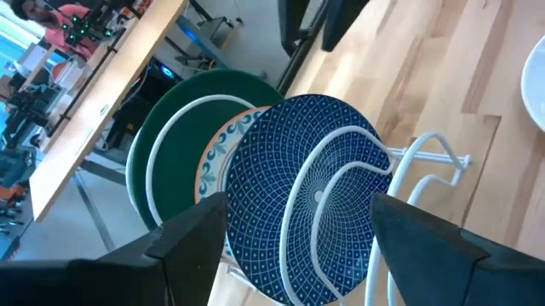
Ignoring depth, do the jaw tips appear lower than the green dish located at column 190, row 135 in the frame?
yes
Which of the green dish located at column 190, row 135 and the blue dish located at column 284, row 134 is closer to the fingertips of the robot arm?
the blue dish
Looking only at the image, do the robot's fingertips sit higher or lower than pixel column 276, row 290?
higher
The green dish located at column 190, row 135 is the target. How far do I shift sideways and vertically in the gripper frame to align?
left 0.101 m, then down 0.025 m
